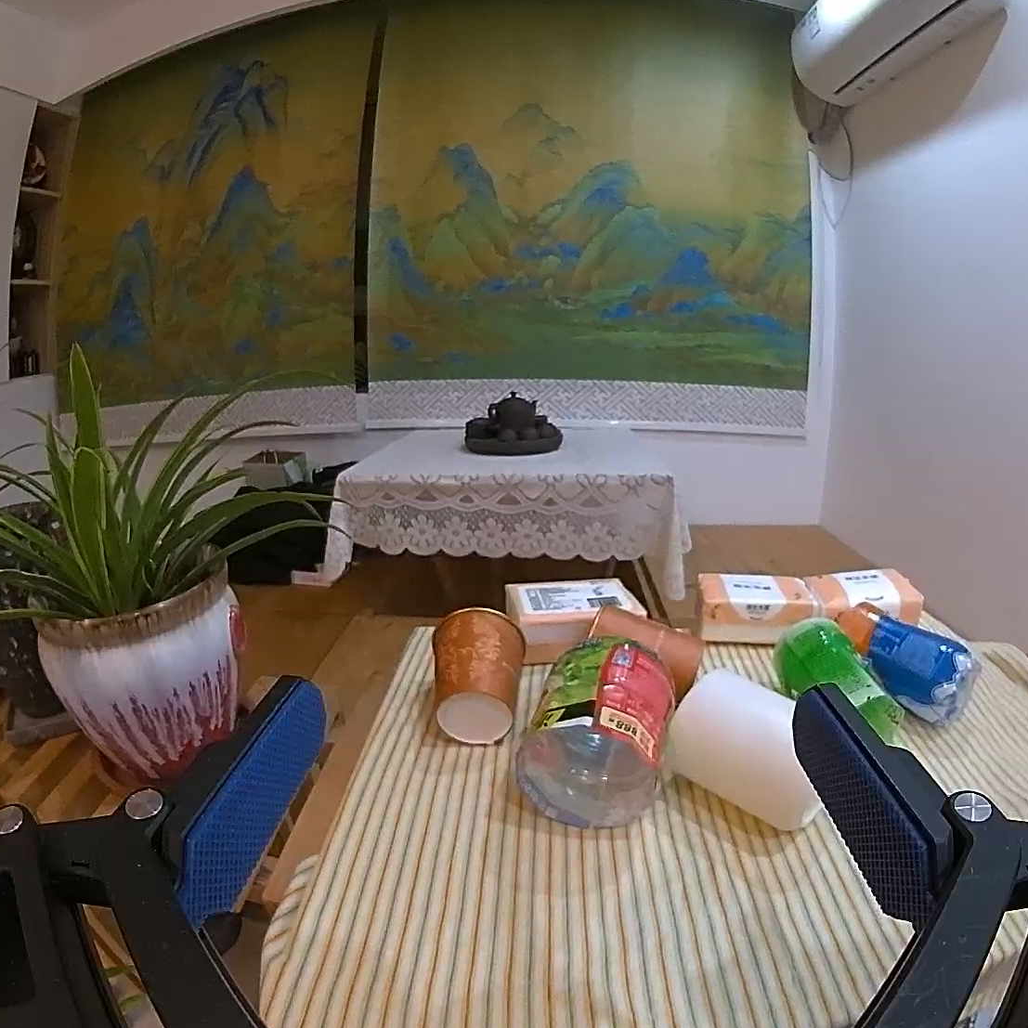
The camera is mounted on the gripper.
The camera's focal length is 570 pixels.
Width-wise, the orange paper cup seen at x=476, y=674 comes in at 2.4 inches.
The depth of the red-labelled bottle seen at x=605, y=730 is 11.1 inches.
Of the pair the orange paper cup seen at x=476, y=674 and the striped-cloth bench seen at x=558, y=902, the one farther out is the orange paper cup.
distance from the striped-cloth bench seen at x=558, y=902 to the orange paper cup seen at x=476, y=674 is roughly 6.5 inches
